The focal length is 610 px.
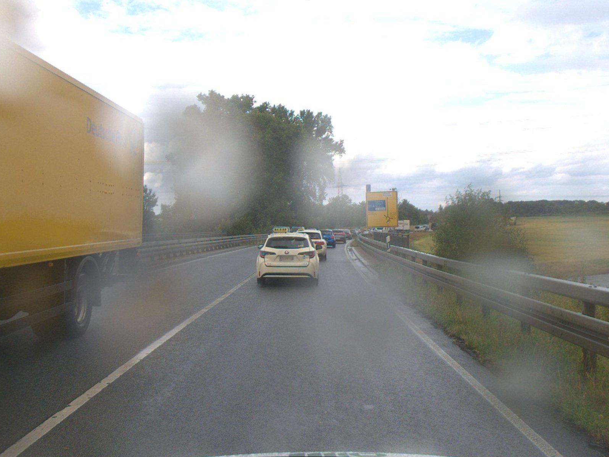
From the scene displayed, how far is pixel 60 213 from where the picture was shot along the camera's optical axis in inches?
297

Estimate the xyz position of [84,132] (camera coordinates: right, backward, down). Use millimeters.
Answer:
(-2970, -8304, -1235)

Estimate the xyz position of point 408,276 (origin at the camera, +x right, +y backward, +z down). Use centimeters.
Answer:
(331, -1960, 145)

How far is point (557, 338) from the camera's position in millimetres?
7128

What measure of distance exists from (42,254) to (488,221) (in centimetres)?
1588

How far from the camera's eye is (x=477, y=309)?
1144 centimetres

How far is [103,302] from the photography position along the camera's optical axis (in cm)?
972

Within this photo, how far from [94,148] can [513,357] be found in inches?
241

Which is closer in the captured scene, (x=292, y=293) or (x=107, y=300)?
(x=107, y=300)

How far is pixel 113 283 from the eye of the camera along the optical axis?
980 centimetres

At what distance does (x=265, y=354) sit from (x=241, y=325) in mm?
2405

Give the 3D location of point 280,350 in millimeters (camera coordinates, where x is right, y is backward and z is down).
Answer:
(-307, -7895, 1489)

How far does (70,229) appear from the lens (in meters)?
7.87

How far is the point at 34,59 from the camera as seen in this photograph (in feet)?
22.1

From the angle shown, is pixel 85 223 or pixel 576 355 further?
pixel 85 223

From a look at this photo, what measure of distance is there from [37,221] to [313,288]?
10.3 meters

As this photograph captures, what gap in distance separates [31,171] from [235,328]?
403 cm

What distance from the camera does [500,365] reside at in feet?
22.6

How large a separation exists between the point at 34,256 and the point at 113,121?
11.0ft

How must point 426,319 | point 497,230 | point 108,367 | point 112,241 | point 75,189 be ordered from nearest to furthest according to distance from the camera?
point 108,367 < point 75,189 < point 112,241 < point 426,319 < point 497,230

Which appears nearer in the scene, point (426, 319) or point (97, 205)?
point (97, 205)

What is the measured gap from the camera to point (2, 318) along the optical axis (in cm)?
568

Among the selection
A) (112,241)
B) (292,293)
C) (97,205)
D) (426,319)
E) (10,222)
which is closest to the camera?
(10,222)
